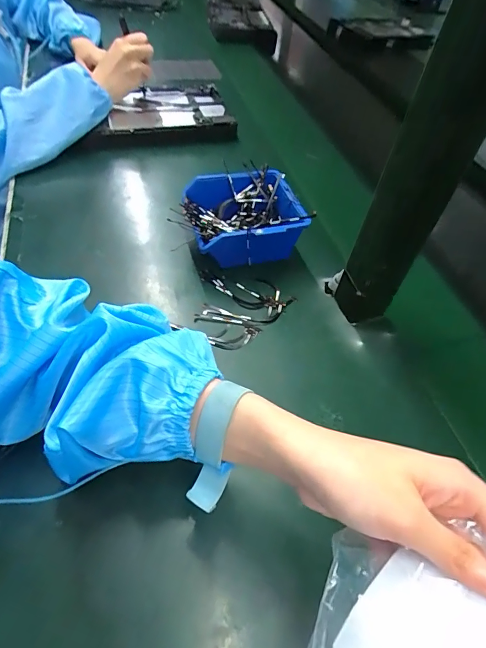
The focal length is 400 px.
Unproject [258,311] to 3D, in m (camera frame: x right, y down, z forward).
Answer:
(0.017, -0.014, 0.432)

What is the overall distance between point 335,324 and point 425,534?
10.54 inches

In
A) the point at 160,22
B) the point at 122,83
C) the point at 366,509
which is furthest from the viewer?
the point at 160,22

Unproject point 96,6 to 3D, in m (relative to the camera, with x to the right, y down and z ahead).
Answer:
(-0.403, -0.876, 1.110)

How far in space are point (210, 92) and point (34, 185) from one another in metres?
0.364

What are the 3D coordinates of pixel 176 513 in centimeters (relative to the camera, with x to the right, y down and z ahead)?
(-4.9, 14.1, 29.9)

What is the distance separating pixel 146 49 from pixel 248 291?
0.464m

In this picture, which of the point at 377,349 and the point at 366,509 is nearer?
the point at 366,509

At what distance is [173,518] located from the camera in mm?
298

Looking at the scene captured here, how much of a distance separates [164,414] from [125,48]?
63.2cm

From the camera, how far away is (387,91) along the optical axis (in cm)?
87.6

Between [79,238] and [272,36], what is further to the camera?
[272,36]

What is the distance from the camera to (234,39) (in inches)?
41.49

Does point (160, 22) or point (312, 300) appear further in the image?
point (160, 22)

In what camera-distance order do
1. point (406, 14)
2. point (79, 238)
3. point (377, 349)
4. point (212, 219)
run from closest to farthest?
point (377, 349), point (212, 219), point (79, 238), point (406, 14)

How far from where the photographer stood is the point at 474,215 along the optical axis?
61.9cm

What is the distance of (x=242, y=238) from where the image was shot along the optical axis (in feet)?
1.375

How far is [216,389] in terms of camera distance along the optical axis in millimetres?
240

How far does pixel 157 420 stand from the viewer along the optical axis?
0.771 ft

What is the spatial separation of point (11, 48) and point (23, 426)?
76.8 centimetres

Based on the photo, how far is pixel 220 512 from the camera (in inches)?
12.10

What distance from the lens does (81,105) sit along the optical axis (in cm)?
58.6

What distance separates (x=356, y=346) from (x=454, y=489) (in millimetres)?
236
